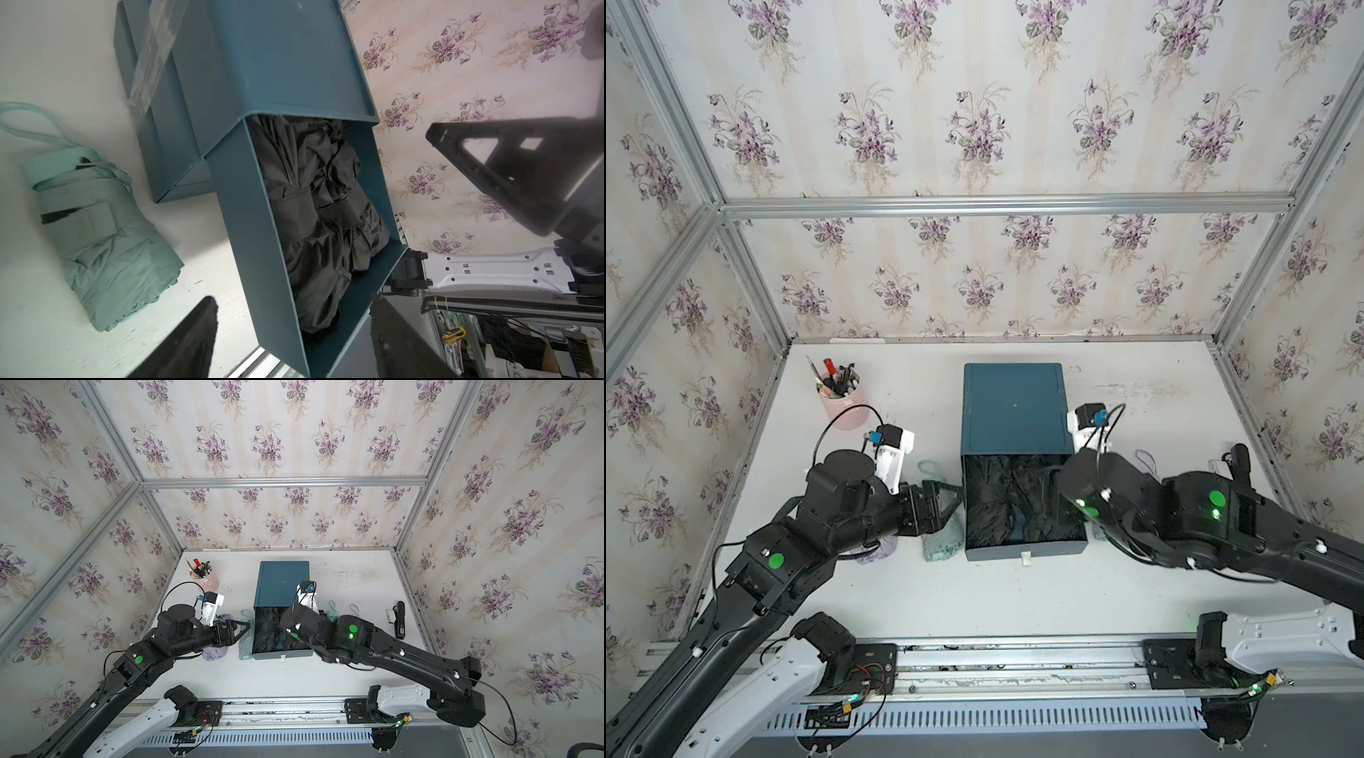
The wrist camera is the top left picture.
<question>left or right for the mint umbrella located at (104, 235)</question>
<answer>left</answer>
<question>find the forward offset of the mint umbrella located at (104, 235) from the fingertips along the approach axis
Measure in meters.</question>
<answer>0.089 meters</answer>
